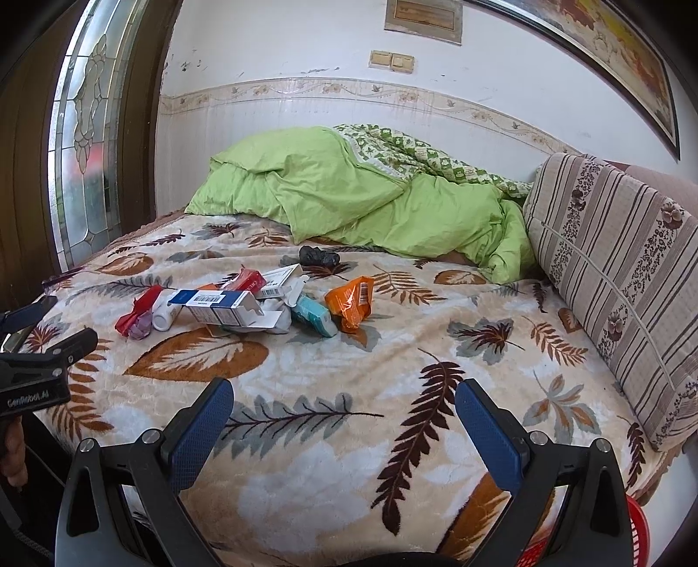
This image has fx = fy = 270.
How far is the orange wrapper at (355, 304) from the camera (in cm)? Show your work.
Actual size ≈ 5.6 cm
Edges: (346, 284), (362, 320)
Size in pixels = √((362 - 346)² + (320 - 284)²) = 39 px
Depth = focal length × actual size / size in pixels = 270 × 5.6 / 39 = 38.8 cm
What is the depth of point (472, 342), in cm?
38.3
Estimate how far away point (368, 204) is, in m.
0.684
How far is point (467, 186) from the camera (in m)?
0.715
